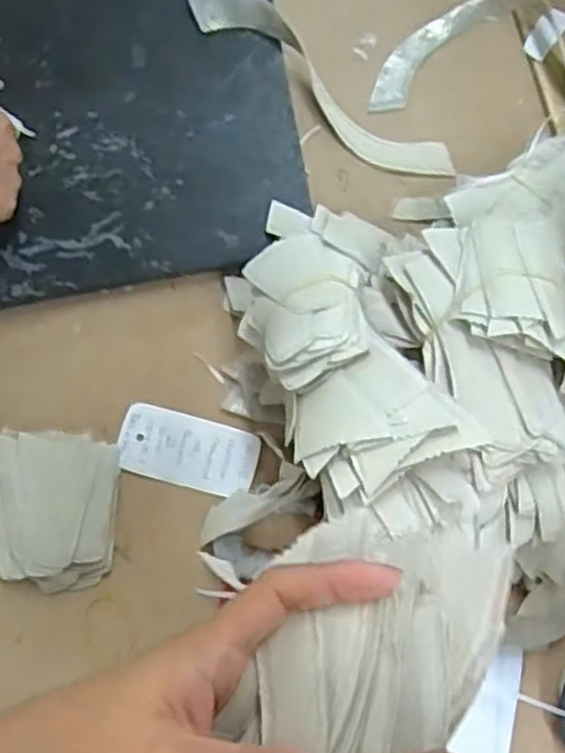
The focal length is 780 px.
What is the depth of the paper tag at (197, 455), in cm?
58.4
